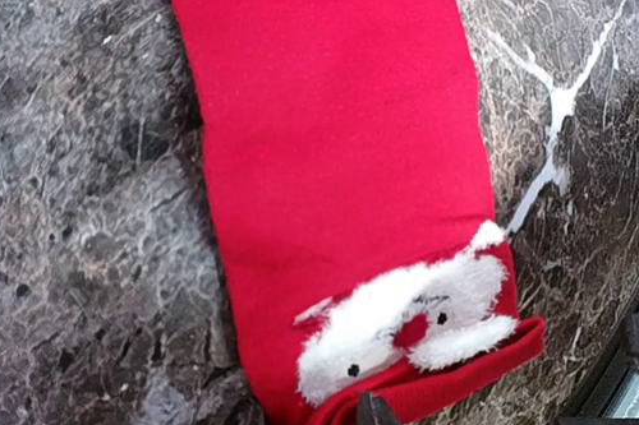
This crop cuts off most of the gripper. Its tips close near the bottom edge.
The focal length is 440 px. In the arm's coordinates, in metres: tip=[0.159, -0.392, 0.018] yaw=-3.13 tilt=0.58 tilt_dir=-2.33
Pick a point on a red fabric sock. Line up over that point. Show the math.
Red fabric sock: at (367, 258)
Going straight down, the gripper lands at: (310, 412)
Offset right in the image: about 0.015 m
Offset up in the image: about 0.035 m
Image right, in the arm's axes = (cos(yaw), sin(yaw)) = (cos(-3.13), sin(-3.13)) = (-1.000, -0.012)
Image up, in the arm's axes = (-sin(yaw), cos(yaw)) = (0.012, -1.000)
Move = offset right * image right + offset up * image up = 0.015 * (-1.000, -0.012) + 0.035 * (0.012, -1.000) = (-0.015, -0.035) m
New position = tip + move = (0.159, -0.392) + (-0.015, -0.035) = (0.144, -0.427) m
Length of the move = sqrt((-0.015)^2 + (-0.035)^2) = 0.038 m
Lined up before the move (within 0.02 m)? 0.038 >= 0.02, so no
